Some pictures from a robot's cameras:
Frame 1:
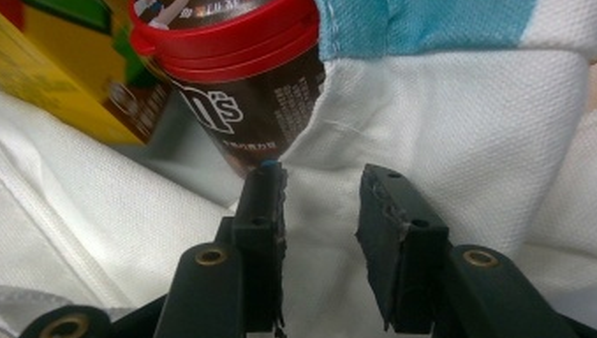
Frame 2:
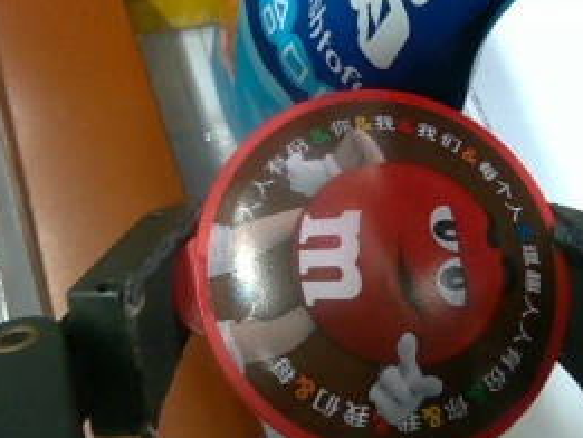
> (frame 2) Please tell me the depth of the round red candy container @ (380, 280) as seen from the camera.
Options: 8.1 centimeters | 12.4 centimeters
8.1 centimeters
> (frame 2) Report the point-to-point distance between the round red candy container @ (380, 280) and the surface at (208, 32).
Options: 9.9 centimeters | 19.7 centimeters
19.7 centimeters
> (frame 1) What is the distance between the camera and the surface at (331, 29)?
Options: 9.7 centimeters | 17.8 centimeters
9.7 centimeters
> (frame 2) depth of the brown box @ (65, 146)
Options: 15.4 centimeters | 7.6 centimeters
15.4 centimeters
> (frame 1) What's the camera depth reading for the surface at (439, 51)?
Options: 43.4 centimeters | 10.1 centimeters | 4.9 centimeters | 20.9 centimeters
10.1 centimeters
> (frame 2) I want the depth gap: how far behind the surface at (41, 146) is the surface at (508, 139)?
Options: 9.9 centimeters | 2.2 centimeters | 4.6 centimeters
9.9 centimeters
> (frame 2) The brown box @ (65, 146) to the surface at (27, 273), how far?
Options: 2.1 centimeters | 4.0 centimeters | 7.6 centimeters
4.0 centimeters
